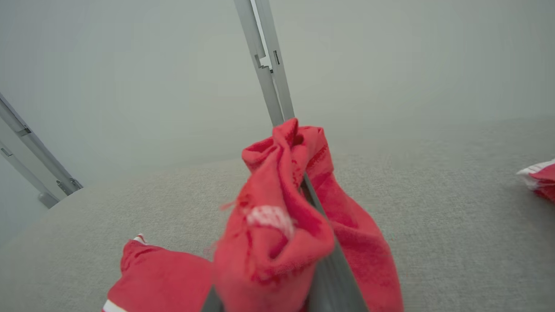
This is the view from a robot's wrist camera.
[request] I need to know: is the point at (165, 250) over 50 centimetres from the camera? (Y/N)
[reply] N
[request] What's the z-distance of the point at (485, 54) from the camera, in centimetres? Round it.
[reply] 51 centimetres
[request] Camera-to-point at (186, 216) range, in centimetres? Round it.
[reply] 32 centimetres
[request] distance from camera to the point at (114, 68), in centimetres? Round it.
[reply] 68 centimetres
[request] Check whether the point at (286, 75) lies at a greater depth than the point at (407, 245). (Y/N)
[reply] Y
